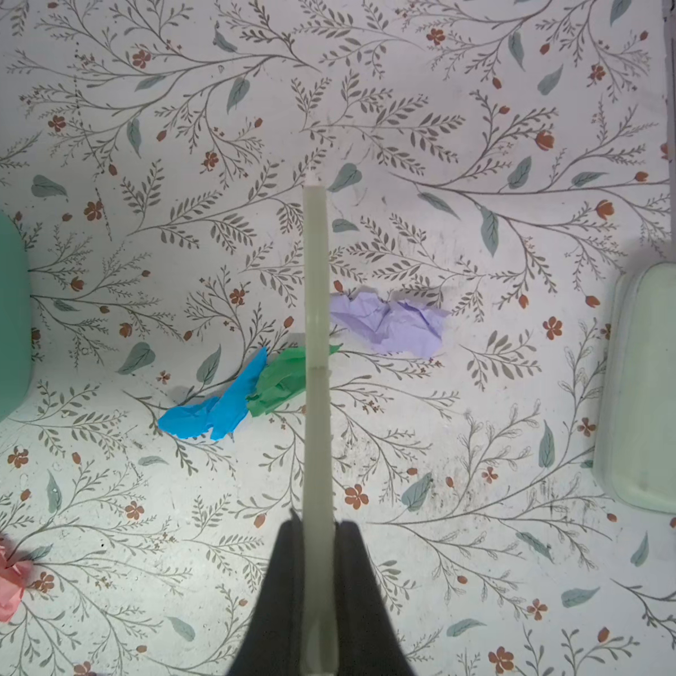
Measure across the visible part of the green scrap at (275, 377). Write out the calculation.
Physical size ≈ 3.1 cm
Opposite edges: (267, 365), (289, 399)
Size in the image = sqrt((289 - 267)^2 + (399 - 365)^2) = 40 px
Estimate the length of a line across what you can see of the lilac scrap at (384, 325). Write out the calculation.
Physical size ≈ 4.0 cm
Opposite edges: (378, 352), (390, 301)
Size in the image = sqrt((390 - 378)^2 + (352 - 301)^2) = 52 px
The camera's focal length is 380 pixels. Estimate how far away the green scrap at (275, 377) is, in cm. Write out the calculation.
Depth = focal length * physical size / size in the image = 380 * 3.1 / 40 = 29.4 cm
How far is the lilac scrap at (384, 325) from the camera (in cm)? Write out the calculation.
Depth = focal length * physical size / size in the image = 380 * 4.0 / 52 = 29.2 cm
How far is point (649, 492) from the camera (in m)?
0.26
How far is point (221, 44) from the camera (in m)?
0.33
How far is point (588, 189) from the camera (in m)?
0.32
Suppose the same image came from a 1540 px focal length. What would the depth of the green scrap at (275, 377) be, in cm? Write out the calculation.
Depth = focal length * physical size / size in the image = 1540 * 3.1 / 40 = 119.3 cm
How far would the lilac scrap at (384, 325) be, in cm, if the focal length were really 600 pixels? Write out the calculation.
Depth = focal length * physical size / size in the image = 600 * 4.0 / 52 = 46.2 cm
